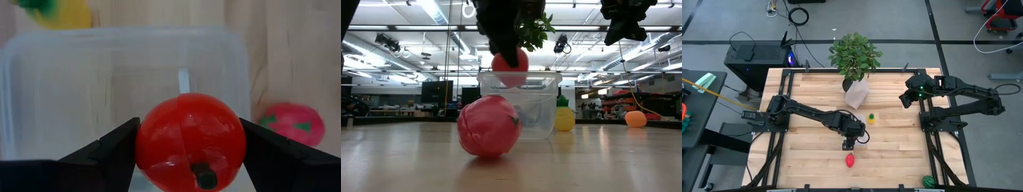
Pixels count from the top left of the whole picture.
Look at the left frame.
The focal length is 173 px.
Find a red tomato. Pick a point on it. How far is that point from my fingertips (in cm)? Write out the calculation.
Where the fingertips would meet: pixel (187, 127), depth ~ 11.0 cm
Red tomato: pixel (189, 141), depth ~ 7.8 cm
Forward = object depth - fingertip depth = 7.8 - 11.0 = -3.2 cm
Right of the fingertips ~ -0.2 cm
Down from the fingertips ~ 0.1 cm
Distance = sqrt(forward**2 + right**2 + down**2) = sqrt((-3.2)**2 + (-0.2)**2 + 0.1**2) = 3.2 cm
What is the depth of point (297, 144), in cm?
7.0
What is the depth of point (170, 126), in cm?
8.1
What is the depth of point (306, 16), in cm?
22.3
